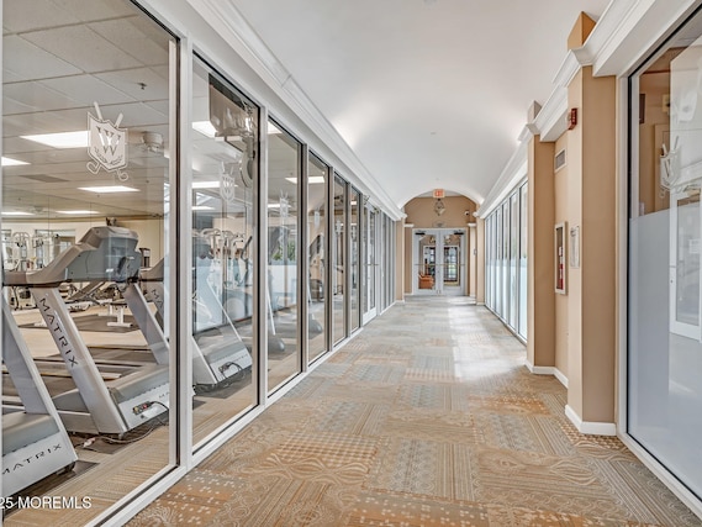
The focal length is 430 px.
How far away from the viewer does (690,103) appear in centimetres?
230

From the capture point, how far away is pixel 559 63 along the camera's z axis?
13.0 ft

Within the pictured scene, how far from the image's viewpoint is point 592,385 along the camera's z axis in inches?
125

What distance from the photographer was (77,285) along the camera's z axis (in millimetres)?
2928

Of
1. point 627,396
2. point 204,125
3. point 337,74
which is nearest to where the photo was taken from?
point 627,396

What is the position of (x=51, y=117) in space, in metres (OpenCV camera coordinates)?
(-1.84, -0.89, 2.67)

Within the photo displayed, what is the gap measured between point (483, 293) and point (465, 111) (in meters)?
8.22

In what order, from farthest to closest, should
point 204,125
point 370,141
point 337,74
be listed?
point 370,141 → point 337,74 → point 204,125

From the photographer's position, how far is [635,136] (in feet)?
9.56

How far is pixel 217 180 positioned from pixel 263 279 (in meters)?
0.95

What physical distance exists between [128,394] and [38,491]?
0.94 metres

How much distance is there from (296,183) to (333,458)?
10.4ft

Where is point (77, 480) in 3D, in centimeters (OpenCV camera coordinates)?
(-155, 123, 246)

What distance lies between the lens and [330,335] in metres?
6.04

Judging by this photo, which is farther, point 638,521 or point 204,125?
point 204,125

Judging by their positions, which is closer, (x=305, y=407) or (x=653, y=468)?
(x=653, y=468)

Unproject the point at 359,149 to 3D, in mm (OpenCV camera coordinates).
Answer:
(141, -1818, 6846)

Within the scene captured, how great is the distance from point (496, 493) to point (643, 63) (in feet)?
9.48

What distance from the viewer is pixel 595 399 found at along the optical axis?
3168 millimetres

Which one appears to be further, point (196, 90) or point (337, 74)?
point (337, 74)

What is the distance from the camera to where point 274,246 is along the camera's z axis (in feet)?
14.6

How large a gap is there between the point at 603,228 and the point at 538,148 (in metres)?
2.04

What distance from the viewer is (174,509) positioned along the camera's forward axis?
7.37 feet
